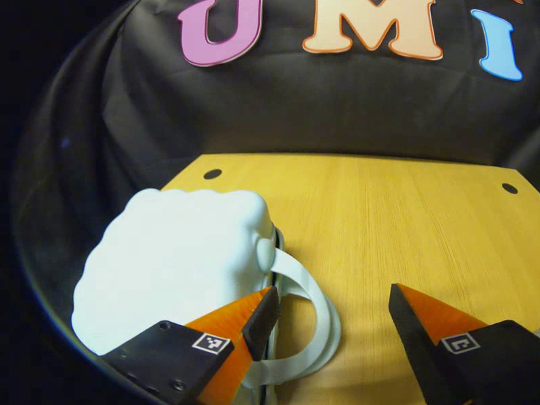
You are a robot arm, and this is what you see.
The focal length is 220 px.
1. Give an estimate of the distance between point (356,258) and point (408,253). (Unit: cm)
8.5
2. Give an estimate of the distance between point (339,270) and point (235,283). (Unit: cm)
19.2
3. Give an estimate of the distance between point (498,313) and point (424,116). (Unit: cm)
52.5
4. What's the camera depth reading for point (300,51) (cm)?
39.2
5. Of point (356,258) and point (424,116), which one is farther from the camera?
point (424,116)
6. How much distance separates the camera from point (408,253) (cm)?
28.0
7. Quick one: point (235,283) nearer the lens than point (339,270)? Reply YES or NO.
YES
8. Guess how far point (498,313) is from the lens. (Unit: cm)
13.6
